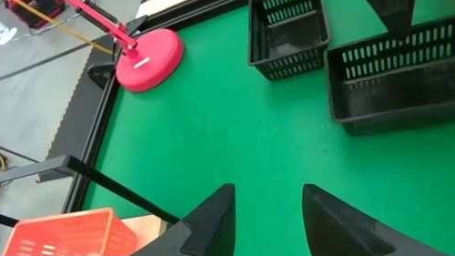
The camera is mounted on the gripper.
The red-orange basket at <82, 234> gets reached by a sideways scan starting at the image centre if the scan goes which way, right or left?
left
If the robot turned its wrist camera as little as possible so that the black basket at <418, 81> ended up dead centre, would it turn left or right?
right
